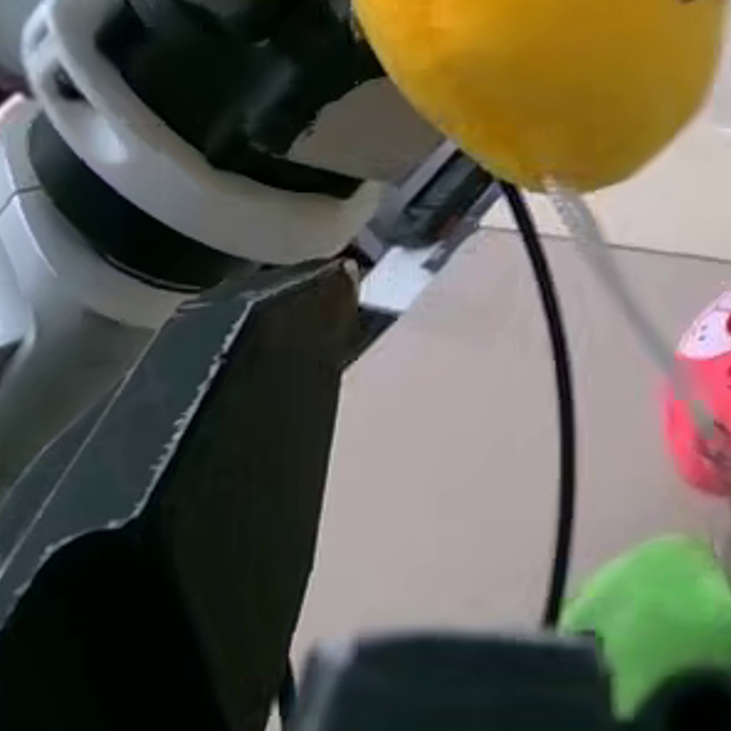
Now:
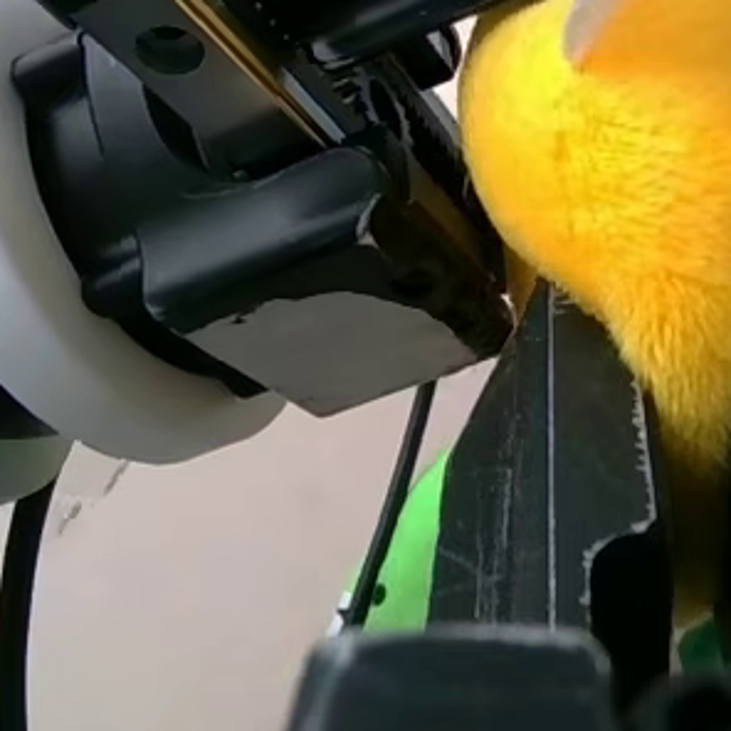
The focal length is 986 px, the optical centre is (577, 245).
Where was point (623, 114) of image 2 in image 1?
moved
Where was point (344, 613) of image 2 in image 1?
hidden
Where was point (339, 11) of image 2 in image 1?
moved
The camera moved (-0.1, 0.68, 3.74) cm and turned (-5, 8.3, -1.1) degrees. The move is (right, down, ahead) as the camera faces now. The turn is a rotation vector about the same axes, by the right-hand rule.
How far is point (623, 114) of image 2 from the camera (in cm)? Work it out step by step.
Same point in image 1: it moved, so can't triangulate
Depth ≈ 8.1 cm
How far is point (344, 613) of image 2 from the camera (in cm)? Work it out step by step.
Same point in image 1: hidden, so can't triangulate
Depth ≈ 27.1 cm
